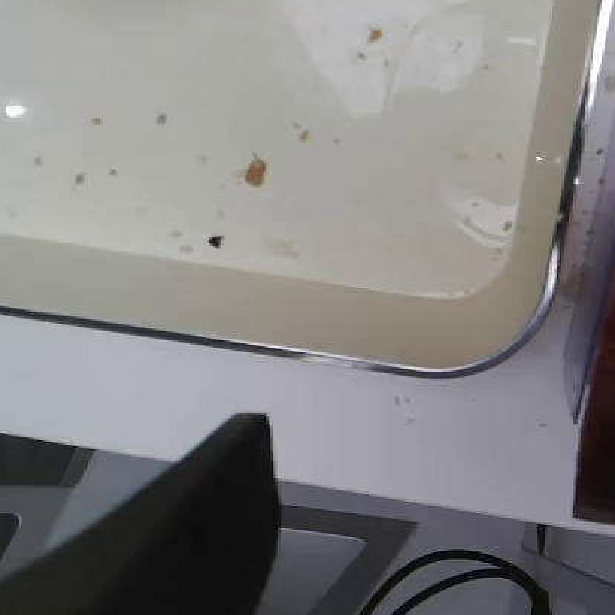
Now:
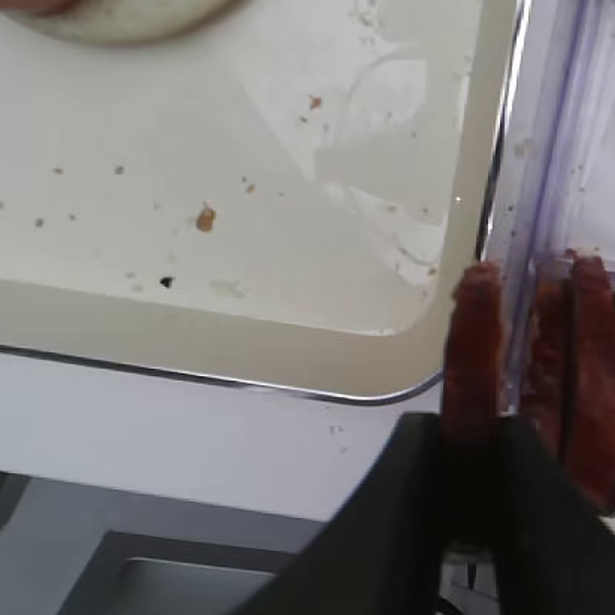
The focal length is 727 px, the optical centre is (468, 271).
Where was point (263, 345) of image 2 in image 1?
[322, 311]
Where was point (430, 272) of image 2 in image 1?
[505, 227]
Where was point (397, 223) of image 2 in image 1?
[468, 172]
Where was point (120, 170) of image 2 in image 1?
[162, 119]
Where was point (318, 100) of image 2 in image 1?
[378, 32]
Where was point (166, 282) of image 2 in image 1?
[215, 242]
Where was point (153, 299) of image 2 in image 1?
[202, 260]
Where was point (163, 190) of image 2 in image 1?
[209, 140]
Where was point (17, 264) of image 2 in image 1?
[58, 225]
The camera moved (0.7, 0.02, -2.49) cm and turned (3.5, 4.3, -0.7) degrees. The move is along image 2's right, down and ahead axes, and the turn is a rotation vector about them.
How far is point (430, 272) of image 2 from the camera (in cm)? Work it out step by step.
In image 1: (505, 227)
Lens distortion: small
Without the rotation = (505, 227) rotated by (-3.5, -4.3, 0.7) degrees = (451, 272)
Parallax in x = 451 − 430 = 21 px
Pixels from centre = 451 − 468 = -17 px
Depth = (focal length × move right − pixels from centre × move ahead) / parallax = (727 × 0.7 − (-17) × (-2.49)) / 21 = (508.9 − 42.33) / 21 = 466.57 / 21 = 22.2 cm
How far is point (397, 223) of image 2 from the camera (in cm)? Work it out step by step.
In image 1: (468, 172)
Lens distortion: small
Without the rotation = (468, 172) rotated by (-3.5, -4.3, 0.7) degrees = (414, 216)
Parallax in x = 414 − 397 = 17 px
Pixels from centre = 414 − 468 = -54 px
Depth = (focal length × move right − pixels from centre × move ahead) / parallax = (727 × 0.7 − (-54) × (-2.49)) / 17 = (508.9 − 134.46) / 17 = 374.44 / 17 = 22.0 cm
